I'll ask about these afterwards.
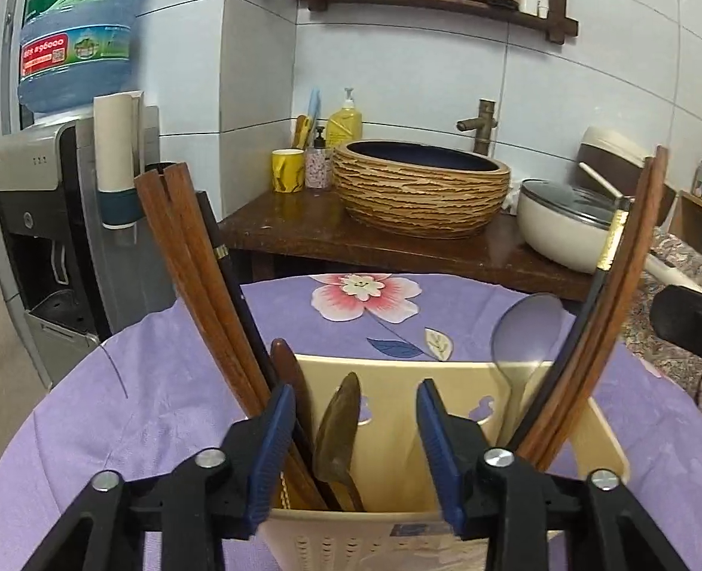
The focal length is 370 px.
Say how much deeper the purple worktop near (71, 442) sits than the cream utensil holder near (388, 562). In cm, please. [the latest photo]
about 11.4 centimeters

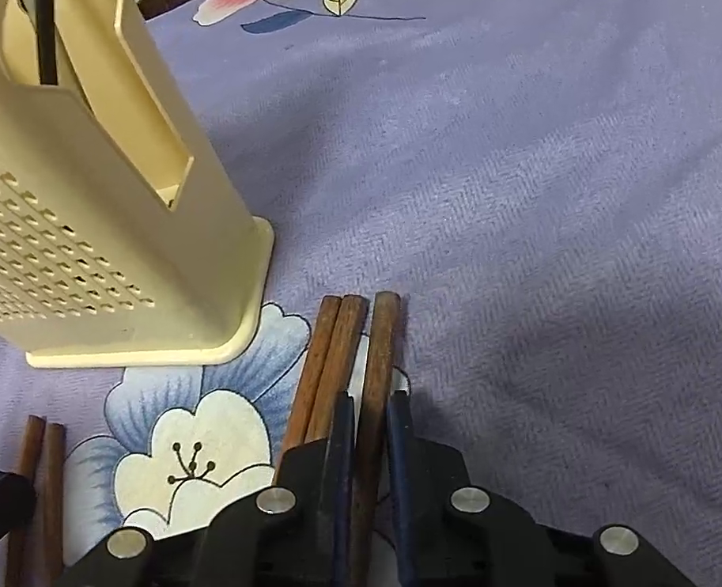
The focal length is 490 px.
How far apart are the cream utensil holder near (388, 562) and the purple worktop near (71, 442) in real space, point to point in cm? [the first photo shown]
about 28.6 centimeters

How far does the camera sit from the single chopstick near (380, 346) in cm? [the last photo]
about 14.0 centimeters

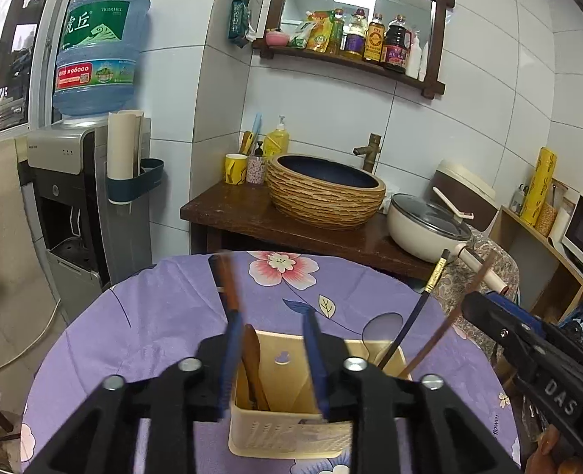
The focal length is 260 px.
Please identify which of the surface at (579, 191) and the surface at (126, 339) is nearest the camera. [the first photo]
the surface at (126, 339)

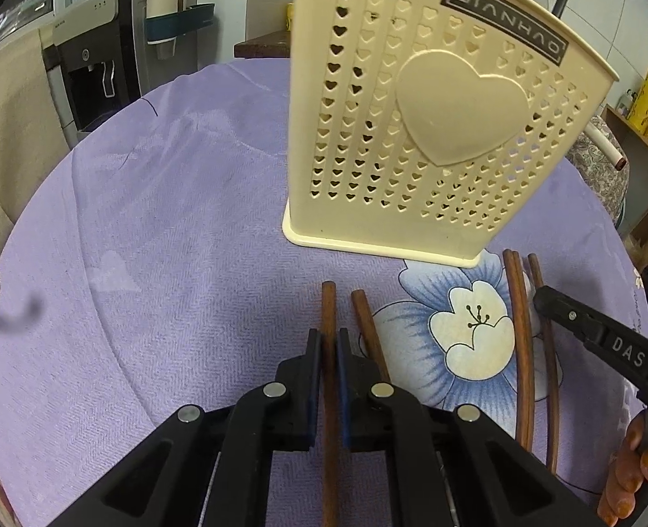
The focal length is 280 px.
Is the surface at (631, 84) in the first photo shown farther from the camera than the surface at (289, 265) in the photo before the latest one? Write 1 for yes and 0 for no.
1

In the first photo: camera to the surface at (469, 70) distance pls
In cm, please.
about 84.0 centimeters

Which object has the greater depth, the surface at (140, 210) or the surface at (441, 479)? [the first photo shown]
the surface at (140, 210)

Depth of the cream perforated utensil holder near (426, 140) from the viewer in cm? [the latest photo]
about 9.8 centimeters

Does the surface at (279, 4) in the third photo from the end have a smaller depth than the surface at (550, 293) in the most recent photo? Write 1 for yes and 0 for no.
0

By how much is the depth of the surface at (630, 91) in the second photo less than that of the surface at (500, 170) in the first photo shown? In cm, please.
50.6 centimeters

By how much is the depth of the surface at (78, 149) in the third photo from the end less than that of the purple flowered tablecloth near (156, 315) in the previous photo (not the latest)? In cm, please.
25.1 centimeters

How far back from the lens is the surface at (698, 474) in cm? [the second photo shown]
about 9.1 centimeters

